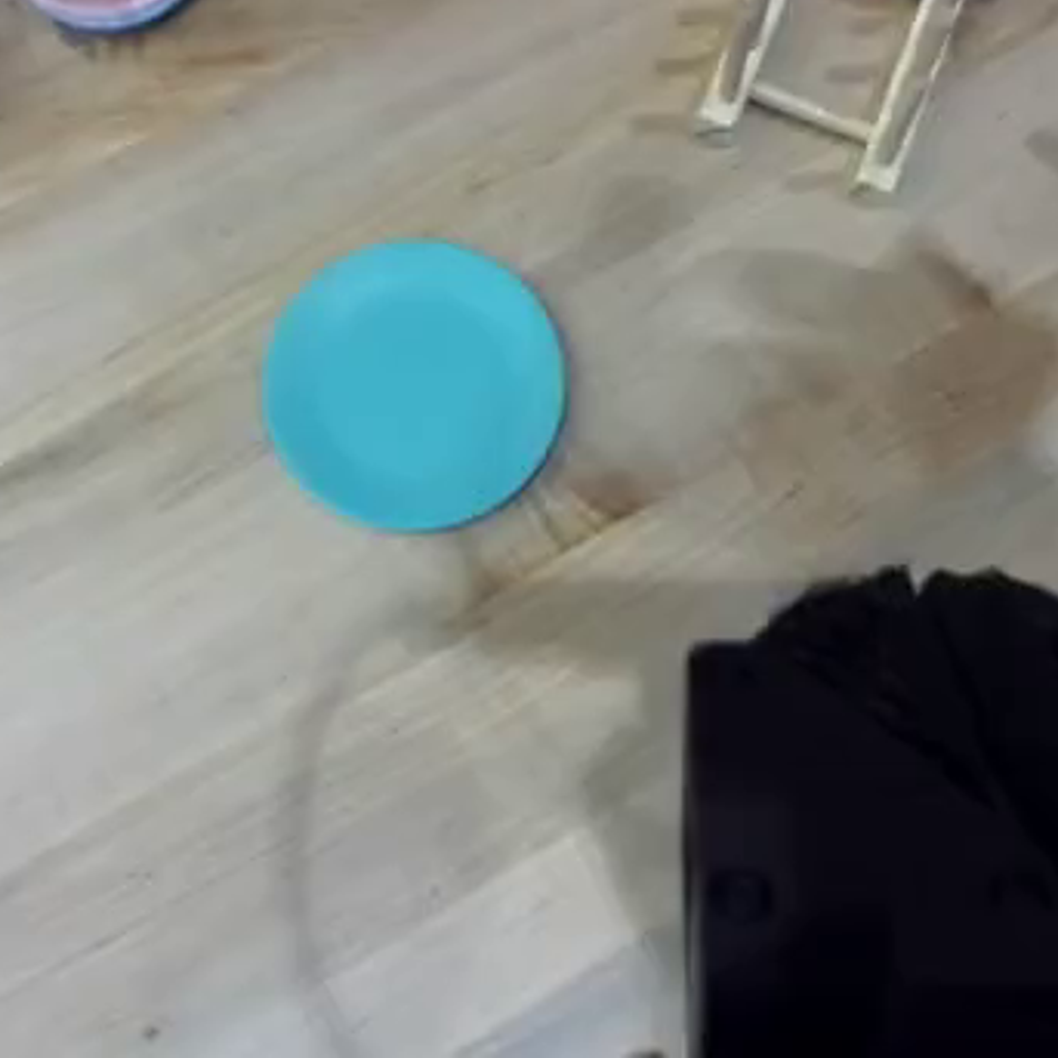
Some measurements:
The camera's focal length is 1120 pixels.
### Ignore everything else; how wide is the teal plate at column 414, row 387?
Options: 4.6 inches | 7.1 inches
4.6 inches

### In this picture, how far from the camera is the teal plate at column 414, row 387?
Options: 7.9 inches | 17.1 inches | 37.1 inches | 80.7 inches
17.1 inches

